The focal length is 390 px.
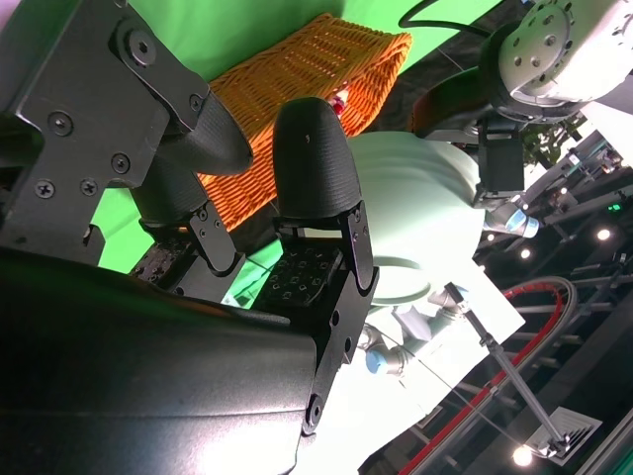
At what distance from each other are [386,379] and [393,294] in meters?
1.694

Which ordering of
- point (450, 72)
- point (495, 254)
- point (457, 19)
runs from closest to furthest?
point (457, 19) < point (450, 72) < point (495, 254)

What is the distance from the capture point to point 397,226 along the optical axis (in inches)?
13.43

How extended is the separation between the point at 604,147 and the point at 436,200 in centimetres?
507.3

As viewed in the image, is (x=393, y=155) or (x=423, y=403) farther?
(x=423, y=403)

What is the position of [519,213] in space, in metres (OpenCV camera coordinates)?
(0.696, -0.081, 1.340)

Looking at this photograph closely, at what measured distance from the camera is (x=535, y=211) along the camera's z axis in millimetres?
4630

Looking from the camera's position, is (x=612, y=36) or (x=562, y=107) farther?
(x=562, y=107)

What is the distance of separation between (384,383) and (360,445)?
0.333 m

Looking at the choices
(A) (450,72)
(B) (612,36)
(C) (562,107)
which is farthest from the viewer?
(A) (450,72)

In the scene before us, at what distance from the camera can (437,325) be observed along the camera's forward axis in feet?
6.094

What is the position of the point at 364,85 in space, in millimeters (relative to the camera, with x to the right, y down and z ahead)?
(54, -191, 484)

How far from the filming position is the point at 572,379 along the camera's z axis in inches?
121.76

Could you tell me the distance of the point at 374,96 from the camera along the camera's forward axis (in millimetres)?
491

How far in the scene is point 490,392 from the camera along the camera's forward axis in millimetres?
3434

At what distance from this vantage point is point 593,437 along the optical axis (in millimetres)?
2504

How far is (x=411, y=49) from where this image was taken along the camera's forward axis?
2.068 feet

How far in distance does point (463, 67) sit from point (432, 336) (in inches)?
48.93

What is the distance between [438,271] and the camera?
15.08 inches

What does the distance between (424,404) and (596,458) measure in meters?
1.298

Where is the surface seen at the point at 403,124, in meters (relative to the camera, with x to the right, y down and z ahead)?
(0.224, -0.309, 1.054)

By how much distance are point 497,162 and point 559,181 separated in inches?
198.08

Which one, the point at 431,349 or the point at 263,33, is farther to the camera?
the point at 431,349
